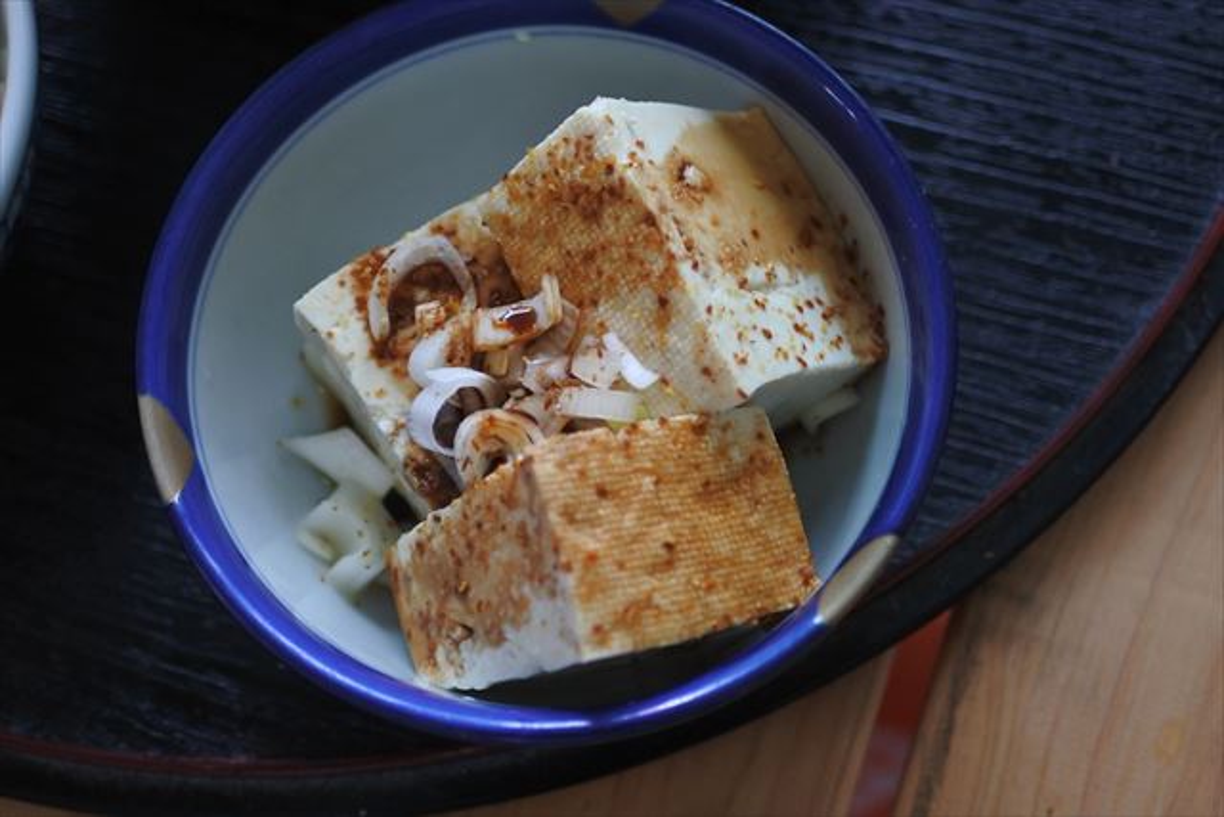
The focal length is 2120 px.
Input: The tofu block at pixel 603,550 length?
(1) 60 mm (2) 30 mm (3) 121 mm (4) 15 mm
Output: 1
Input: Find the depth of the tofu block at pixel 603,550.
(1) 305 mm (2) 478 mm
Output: 1
